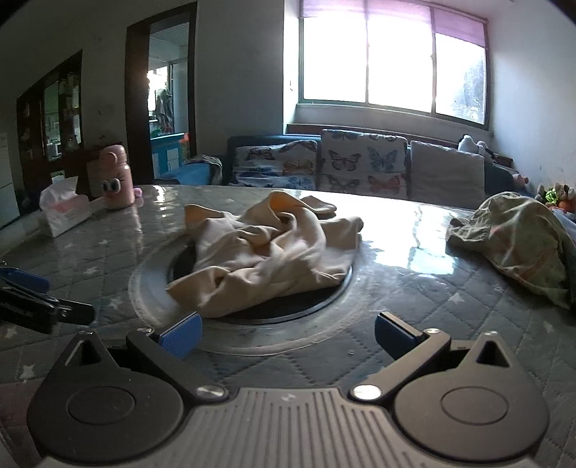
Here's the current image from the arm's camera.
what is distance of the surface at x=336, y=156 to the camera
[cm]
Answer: 169.0 cm.
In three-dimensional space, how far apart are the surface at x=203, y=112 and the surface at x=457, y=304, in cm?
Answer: 225.7 cm.
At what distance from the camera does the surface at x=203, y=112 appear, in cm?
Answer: 193.8 cm.
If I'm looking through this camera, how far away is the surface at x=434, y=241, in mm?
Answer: 397 mm.
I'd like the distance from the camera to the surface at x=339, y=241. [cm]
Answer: 37.0 cm.
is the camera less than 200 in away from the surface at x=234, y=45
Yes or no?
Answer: Yes.
